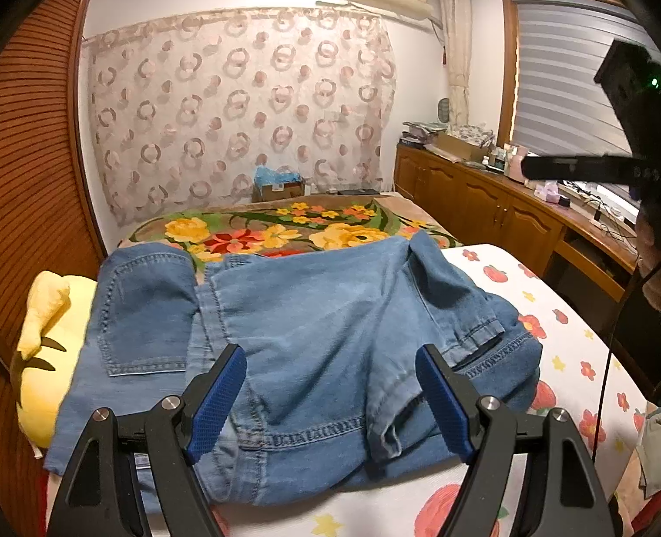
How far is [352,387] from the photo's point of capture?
177mm

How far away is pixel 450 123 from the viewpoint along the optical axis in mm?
1663

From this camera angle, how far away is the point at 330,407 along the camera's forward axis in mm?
165

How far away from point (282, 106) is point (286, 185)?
1.841 ft

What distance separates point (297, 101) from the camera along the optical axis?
1547 mm

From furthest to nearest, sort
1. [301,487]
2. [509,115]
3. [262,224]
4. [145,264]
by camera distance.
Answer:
[509,115] > [262,224] > [145,264] > [301,487]

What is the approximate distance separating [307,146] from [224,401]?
1.899 metres

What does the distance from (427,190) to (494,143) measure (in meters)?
0.616

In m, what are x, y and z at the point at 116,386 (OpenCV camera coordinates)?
(-0.157, 0.084, 0.136)

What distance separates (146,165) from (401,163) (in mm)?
1868

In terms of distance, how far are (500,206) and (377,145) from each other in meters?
1.026

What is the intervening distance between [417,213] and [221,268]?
3.974ft

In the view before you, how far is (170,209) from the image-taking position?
160.4cm

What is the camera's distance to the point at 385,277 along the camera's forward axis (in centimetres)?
26.3

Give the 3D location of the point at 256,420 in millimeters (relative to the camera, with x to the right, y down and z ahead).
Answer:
(-47, 95, 145)

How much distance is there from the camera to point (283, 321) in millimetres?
217

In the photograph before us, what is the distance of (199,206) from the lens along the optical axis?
1684mm

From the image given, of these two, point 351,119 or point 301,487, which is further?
point 351,119

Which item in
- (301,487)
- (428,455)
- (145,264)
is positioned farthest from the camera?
(145,264)

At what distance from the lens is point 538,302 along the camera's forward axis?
322mm

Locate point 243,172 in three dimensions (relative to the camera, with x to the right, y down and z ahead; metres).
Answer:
(-0.587, -0.656, 1.694)

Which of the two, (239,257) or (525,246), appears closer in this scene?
(239,257)

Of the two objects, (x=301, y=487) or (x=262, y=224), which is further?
(x=262, y=224)
